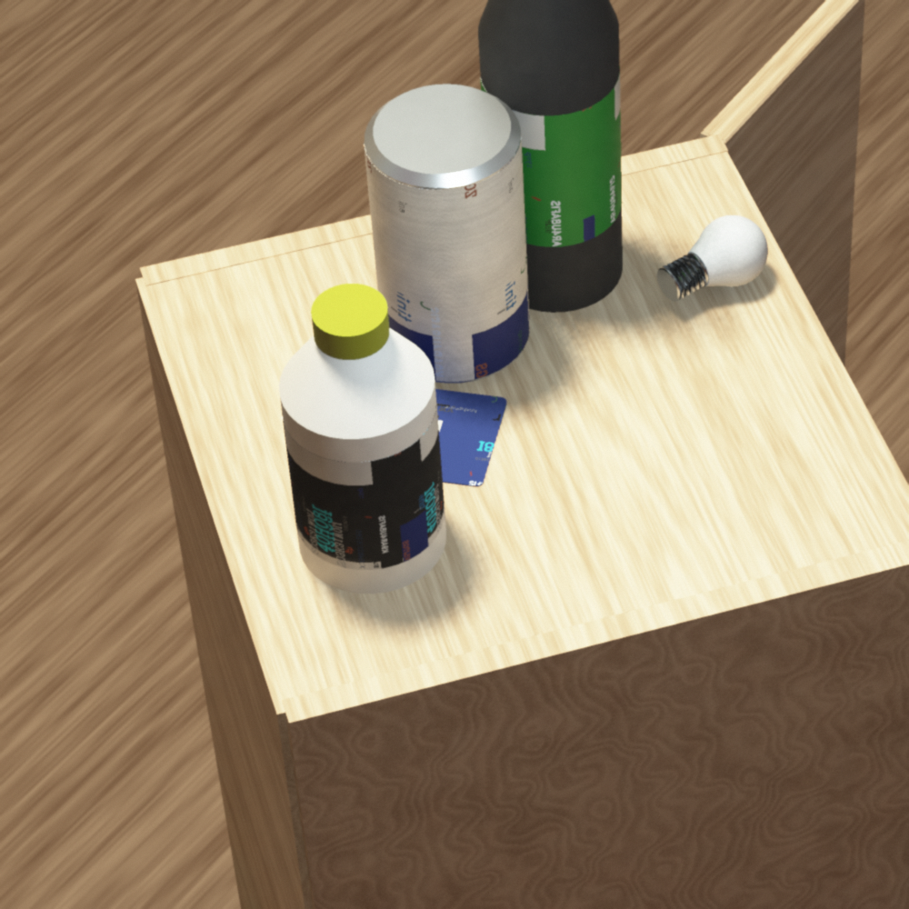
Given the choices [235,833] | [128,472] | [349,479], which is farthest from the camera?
[128,472]

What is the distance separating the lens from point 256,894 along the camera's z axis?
5.391ft

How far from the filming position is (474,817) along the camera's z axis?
1341 millimetres

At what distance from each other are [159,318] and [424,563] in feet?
0.660

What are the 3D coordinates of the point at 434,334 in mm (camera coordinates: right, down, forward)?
(-8, -52, 1365)

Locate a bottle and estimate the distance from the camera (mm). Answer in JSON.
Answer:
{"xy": [363, 447], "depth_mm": 1246}

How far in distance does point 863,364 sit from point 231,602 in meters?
0.838

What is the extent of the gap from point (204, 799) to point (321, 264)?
0.522 m

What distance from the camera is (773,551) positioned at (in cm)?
131.4

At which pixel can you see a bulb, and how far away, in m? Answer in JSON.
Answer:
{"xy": [717, 258], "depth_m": 1.403}

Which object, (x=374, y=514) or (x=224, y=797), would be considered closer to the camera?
(x=374, y=514)

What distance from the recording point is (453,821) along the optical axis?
1.338 m

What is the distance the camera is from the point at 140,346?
2.144 meters

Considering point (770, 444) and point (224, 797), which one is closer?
point (770, 444)

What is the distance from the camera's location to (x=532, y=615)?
1.296 metres

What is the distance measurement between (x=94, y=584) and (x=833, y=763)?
72.7 cm

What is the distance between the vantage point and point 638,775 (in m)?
1.353

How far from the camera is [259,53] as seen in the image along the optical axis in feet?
7.730

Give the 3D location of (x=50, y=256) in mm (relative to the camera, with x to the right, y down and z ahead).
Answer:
(-283, -138, 2211)
